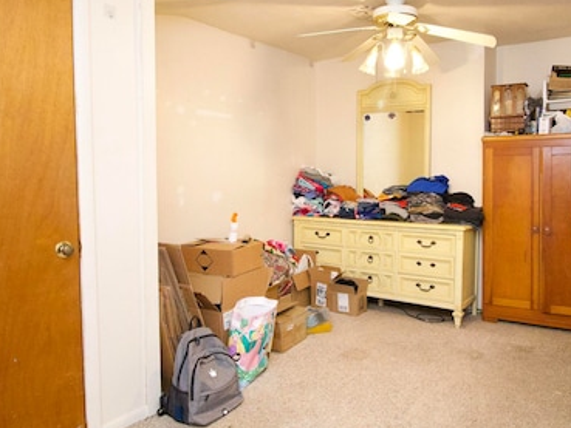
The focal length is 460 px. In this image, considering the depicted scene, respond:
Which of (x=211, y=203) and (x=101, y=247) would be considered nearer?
(x=101, y=247)

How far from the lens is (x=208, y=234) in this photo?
12.6 feet

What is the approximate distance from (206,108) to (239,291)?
5.04 ft

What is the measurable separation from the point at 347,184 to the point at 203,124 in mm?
1705

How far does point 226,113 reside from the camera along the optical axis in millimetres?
3933

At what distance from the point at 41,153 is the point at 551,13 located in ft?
11.0

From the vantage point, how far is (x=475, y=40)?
8.65 feet

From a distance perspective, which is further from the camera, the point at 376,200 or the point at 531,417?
the point at 376,200

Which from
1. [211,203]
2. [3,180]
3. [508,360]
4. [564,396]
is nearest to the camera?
[3,180]

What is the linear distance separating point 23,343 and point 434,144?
3.45 metres

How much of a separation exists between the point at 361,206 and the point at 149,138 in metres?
2.26

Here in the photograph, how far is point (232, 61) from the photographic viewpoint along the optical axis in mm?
3927

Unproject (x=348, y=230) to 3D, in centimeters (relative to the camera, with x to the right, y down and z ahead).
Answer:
(60, 15, 425)

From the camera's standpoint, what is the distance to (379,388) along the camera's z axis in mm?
2719

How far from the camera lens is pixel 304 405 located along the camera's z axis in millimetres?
2588

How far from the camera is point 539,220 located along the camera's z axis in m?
3.53

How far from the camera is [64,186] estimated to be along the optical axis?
7.31ft

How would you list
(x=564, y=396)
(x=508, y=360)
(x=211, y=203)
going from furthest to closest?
1. (x=211, y=203)
2. (x=508, y=360)
3. (x=564, y=396)

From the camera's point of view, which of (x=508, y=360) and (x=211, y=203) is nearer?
(x=508, y=360)

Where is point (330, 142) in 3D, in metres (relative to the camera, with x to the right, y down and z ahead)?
(0.49, -0.76, 4.87)

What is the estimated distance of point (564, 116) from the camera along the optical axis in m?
3.47

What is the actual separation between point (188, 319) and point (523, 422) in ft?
6.53

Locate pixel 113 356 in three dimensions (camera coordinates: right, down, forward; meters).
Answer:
(-0.84, 0.70, 2.46)
